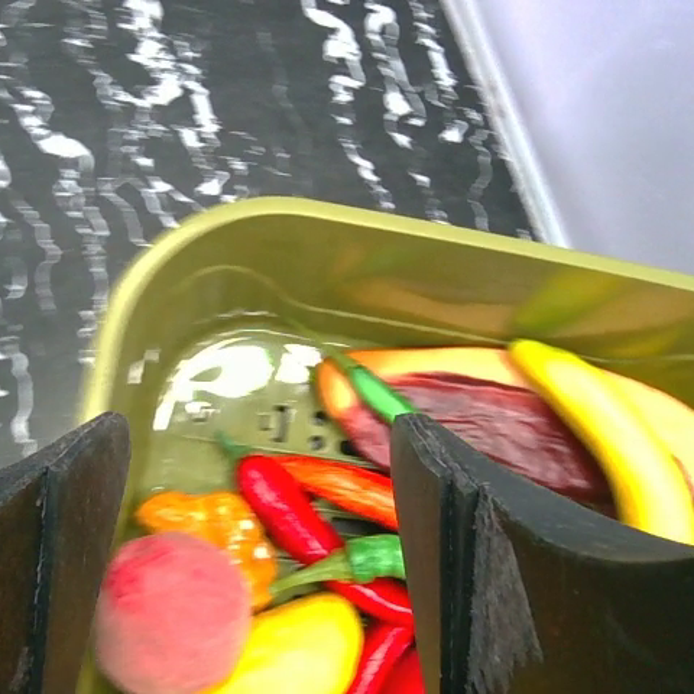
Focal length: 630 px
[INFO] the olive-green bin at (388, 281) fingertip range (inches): 7.3
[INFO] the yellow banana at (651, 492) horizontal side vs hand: right
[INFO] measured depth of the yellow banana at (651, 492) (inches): 12.6
